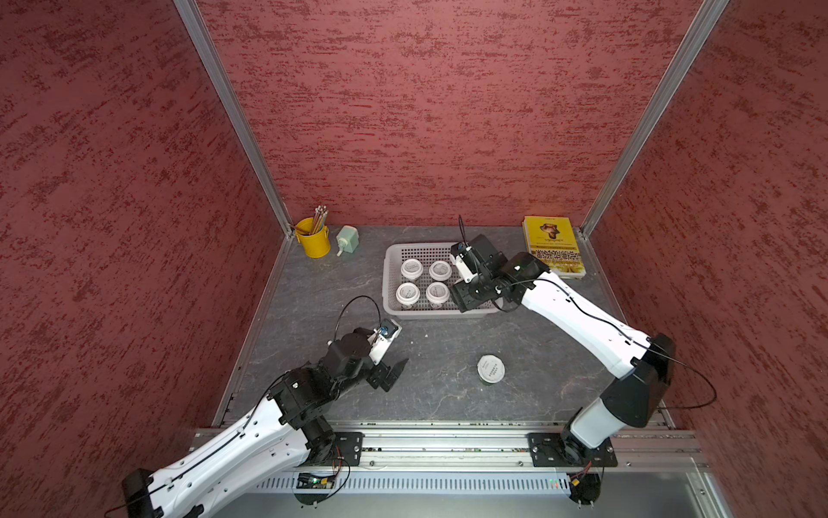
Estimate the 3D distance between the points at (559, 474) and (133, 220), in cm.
105.6
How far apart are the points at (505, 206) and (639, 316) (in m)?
0.570
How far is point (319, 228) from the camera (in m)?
1.065
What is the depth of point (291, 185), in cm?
112.0
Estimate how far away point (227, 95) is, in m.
0.851
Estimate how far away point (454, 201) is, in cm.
117.5
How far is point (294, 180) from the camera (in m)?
1.104
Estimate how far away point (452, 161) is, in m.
1.038
